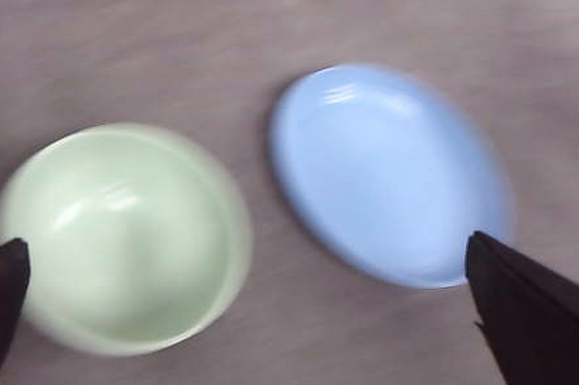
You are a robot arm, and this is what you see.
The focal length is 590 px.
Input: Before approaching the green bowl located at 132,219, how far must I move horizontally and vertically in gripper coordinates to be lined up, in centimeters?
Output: left: 8.2 cm / down: 14.0 cm
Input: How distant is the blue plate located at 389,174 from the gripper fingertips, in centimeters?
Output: 39.0 cm
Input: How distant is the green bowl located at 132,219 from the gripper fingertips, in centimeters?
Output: 29.5 cm
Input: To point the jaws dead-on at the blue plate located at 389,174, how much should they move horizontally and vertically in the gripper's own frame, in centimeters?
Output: right: 11.5 cm / down: 15.3 cm
